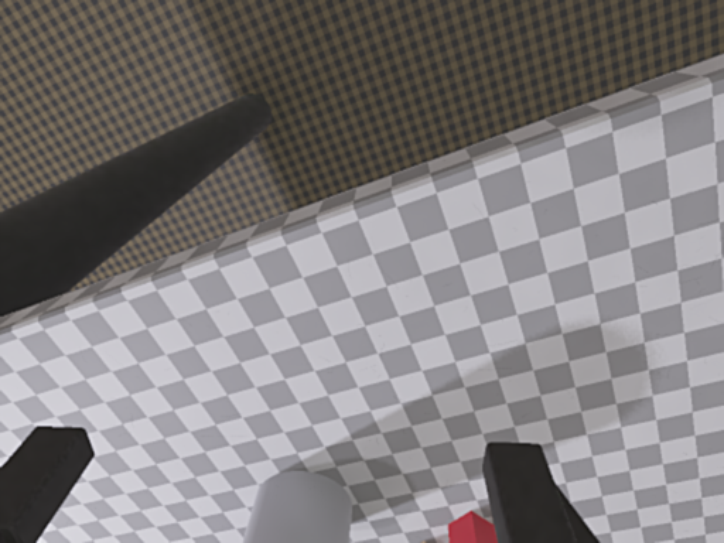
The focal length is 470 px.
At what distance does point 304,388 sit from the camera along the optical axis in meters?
0.272

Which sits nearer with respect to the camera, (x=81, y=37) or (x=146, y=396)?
(x=146, y=396)

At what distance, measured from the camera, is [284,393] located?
0.275 m

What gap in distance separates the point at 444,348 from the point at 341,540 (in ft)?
0.449

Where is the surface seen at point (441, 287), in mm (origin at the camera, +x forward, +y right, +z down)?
(236, 40, 8)

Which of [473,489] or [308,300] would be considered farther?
[473,489]

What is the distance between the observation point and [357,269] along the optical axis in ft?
0.767

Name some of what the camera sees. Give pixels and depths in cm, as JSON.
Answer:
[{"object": "cube", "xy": [471, 529], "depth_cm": 30.3}]

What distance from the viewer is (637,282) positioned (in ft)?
0.747

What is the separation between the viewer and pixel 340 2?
1006 millimetres

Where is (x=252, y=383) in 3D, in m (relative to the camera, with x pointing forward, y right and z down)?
(0.273, -0.064, 0.065)

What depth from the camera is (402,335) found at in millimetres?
251

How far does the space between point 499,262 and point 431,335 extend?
5.4cm

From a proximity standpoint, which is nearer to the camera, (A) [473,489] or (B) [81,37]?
(A) [473,489]

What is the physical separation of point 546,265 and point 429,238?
0.192 feet

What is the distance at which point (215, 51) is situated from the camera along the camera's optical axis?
1.067 metres

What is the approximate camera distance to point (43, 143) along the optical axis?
1193 mm

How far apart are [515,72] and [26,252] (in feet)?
3.295
